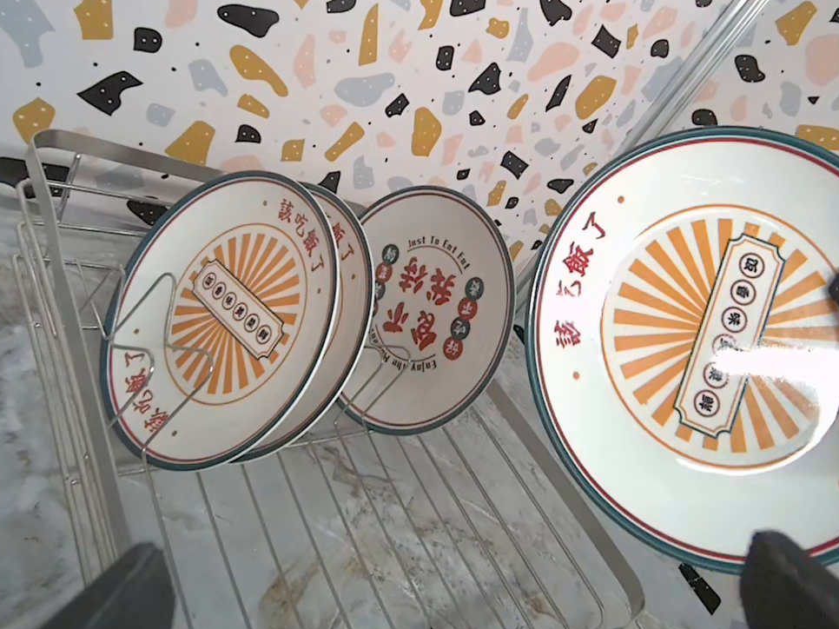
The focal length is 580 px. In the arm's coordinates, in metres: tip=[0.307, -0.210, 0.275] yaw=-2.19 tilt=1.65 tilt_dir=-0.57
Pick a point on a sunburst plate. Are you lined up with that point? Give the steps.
Sunburst plate: pixel (738, 347)
Where the gripper would land if it went straight down: below the picture
Error right in the picture ≈ 0.156 m
Error up in the picture ≈ 0.181 m
Picture right, in the arm's axes = (cos(yaw), sin(yaw)) = (cos(-2.19), sin(-2.19)) = (-0.580, -0.814)
Picture up, in the arm's axes = (-sin(yaw), cos(yaw)) = (0.814, -0.580)
Move = error right × picture right + error up × picture up = 0.156 × (-0.580, -0.814) + 0.181 × (0.814, -0.580) = (0.057, -0.232) m
Target = tip + move = (0.307, -0.210) + (0.057, -0.232) = (0.364, -0.442) m
Distance to move = √(0.057² + (-0.232)²) = 0.239 m
Lined up (within 0.02 m)? 0.239 ≥ 0.02, so no
